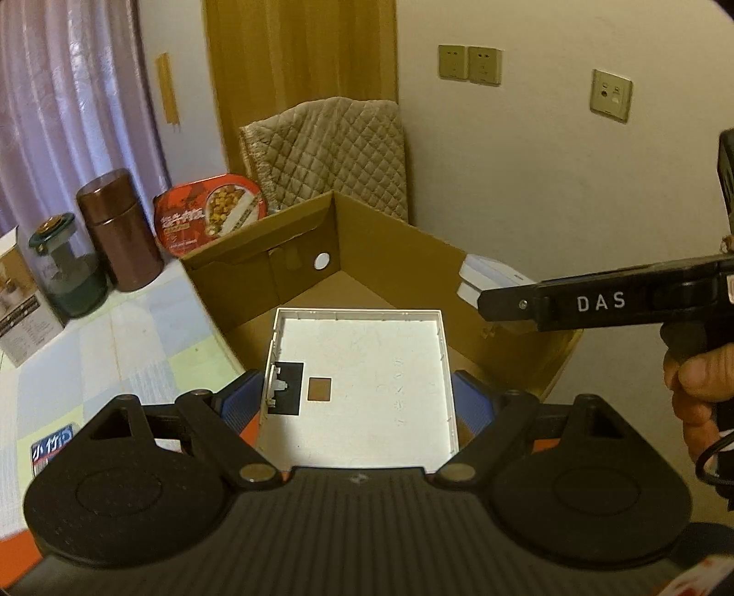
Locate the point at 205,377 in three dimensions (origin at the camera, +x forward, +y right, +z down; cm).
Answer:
(36.8, -18.1, 10.0)

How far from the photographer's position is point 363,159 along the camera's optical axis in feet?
2.531

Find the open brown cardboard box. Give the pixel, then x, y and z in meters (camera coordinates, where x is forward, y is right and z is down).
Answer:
(390, 257), at (0.397, 0.036, -0.040)

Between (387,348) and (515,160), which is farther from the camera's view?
(515,160)

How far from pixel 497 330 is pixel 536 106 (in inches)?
21.98

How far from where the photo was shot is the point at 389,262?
0.404m

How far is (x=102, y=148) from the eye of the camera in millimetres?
944

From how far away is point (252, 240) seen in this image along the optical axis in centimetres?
37.7

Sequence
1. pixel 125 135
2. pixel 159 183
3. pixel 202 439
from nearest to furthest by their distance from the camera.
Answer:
1. pixel 202 439
2. pixel 125 135
3. pixel 159 183

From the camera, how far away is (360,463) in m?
0.126

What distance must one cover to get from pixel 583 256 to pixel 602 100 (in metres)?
0.353

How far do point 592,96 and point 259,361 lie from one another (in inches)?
28.77

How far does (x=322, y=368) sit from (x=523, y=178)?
2.374 feet

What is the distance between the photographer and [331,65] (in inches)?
25.91

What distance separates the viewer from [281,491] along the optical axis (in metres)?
0.055

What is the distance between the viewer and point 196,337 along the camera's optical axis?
41.7 centimetres

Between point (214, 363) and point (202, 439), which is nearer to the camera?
point (202, 439)

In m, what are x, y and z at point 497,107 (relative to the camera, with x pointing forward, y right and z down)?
(0.646, 0.309, -0.415)
